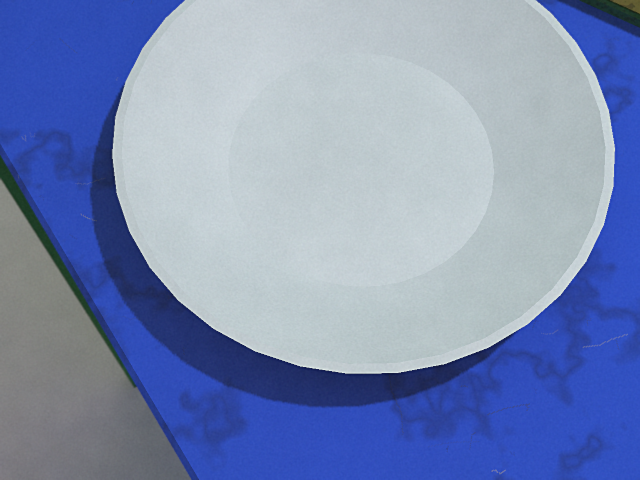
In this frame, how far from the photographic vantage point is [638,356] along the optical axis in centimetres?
30.8

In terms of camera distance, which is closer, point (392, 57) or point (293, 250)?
point (293, 250)

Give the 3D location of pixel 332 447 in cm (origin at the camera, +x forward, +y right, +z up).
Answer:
(29.6, 0.4, -6.4)

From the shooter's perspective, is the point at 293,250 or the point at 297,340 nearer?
the point at 297,340

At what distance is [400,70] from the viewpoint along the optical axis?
34.9 cm

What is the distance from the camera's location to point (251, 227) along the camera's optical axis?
1.059 feet

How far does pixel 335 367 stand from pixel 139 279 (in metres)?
0.08

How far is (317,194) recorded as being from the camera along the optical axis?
328 mm

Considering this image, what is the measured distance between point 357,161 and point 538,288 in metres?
0.08

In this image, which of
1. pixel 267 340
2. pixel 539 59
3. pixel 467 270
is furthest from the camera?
pixel 539 59

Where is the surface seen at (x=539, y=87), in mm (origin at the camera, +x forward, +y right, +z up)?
(332, 75, 52)

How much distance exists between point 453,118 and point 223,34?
0.09 metres

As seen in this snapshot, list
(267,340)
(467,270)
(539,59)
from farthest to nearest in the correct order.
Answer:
1. (539,59)
2. (467,270)
3. (267,340)

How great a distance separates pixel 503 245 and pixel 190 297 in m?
0.10

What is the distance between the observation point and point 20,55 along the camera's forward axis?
0.36m

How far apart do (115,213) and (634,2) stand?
201 millimetres

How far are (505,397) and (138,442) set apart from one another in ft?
2.70

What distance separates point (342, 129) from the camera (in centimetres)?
33.8

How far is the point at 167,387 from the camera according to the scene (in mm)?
304

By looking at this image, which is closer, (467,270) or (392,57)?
(467,270)

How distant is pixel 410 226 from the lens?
32.3 centimetres

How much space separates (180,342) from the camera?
31.0cm

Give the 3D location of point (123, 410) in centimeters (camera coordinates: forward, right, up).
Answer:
(107.9, -21.9, -19.0)
